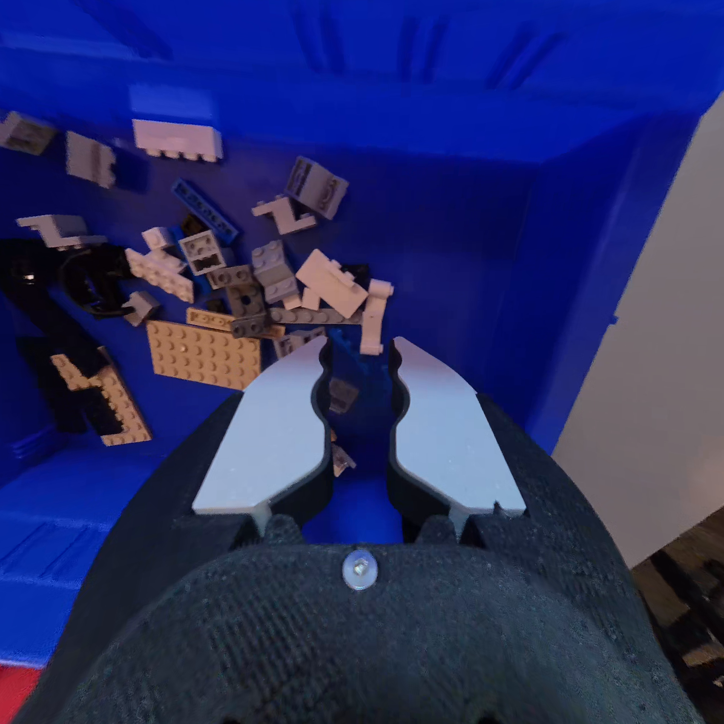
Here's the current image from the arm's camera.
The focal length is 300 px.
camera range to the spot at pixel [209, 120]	12 cm.
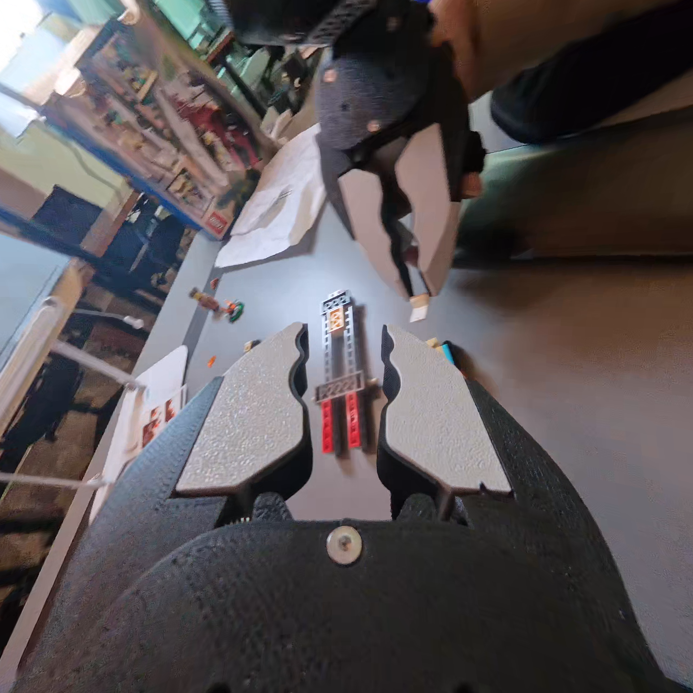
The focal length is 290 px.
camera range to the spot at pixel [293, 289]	35 cm.
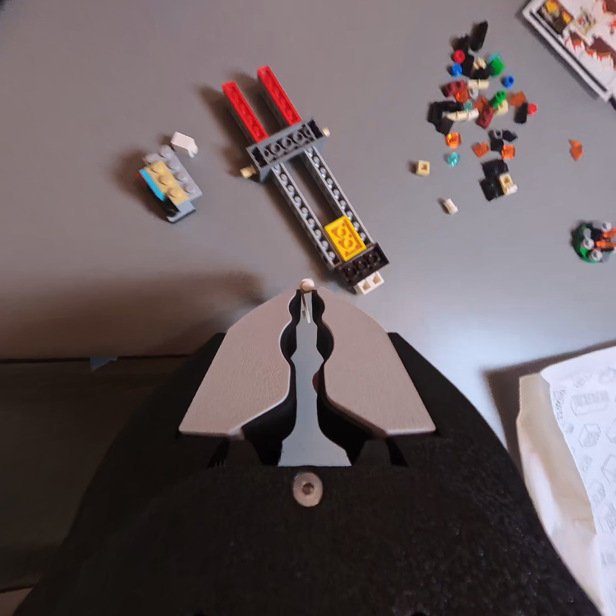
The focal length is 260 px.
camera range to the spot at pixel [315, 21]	18 cm.
